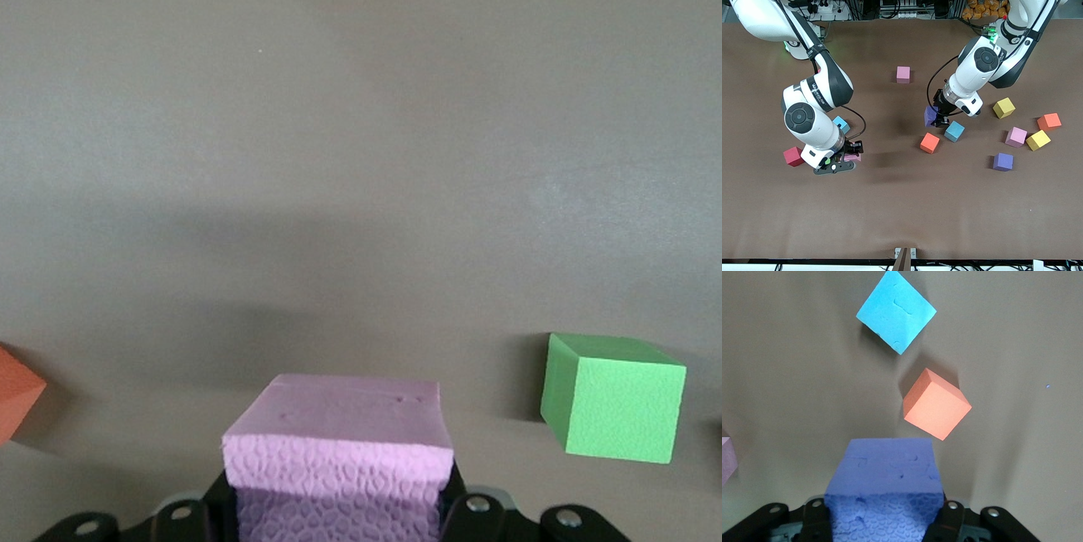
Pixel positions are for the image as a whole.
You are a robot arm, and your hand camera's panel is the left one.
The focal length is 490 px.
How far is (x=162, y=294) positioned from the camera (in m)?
0.368

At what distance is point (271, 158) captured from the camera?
1.134 feet

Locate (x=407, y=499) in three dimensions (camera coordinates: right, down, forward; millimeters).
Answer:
(12, 58, 122)

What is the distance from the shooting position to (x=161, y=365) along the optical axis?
374mm

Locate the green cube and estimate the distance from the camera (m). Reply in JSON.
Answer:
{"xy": [614, 397], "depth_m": 0.277}

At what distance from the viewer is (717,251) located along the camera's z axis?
0.314m

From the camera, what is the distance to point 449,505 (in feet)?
0.380

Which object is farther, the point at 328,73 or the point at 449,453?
the point at 328,73

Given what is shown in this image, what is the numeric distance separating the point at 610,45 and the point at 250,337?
0.315m

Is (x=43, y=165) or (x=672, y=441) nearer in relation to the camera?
(x=672, y=441)

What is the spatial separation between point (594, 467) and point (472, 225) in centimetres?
19.6

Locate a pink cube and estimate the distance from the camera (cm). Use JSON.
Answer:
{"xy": [339, 452], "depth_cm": 12.3}

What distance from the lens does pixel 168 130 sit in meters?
0.353

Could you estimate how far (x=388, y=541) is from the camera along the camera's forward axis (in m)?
0.122

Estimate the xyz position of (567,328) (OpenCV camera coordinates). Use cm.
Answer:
(14.3, 4.0, 33.2)

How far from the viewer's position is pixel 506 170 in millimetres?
326

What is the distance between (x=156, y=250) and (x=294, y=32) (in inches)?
7.22

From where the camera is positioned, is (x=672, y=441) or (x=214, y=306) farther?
(x=214, y=306)

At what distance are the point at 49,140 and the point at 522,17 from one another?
345 millimetres
